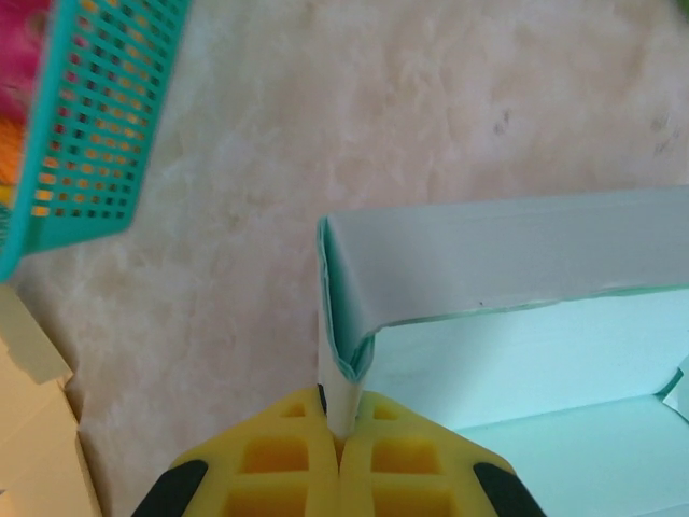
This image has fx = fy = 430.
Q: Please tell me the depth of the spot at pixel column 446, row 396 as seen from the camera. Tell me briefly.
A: Estimated at 14.2 centimeters.
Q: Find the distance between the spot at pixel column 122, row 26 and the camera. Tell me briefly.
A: Close to 27.2 centimeters.
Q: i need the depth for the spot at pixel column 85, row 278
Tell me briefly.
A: It's about 37.9 centimeters away.
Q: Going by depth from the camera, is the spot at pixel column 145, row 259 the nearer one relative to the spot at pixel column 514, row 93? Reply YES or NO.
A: NO
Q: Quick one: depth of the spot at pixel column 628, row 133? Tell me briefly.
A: Close to 20.4 centimeters.
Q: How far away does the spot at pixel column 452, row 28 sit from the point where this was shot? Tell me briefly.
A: That's 24.1 centimeters.
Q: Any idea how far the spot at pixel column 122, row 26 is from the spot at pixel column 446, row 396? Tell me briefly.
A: Somewhere around 29.6 centimeters.
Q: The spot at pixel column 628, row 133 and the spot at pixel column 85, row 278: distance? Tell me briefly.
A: 41.5 centimeters or so.
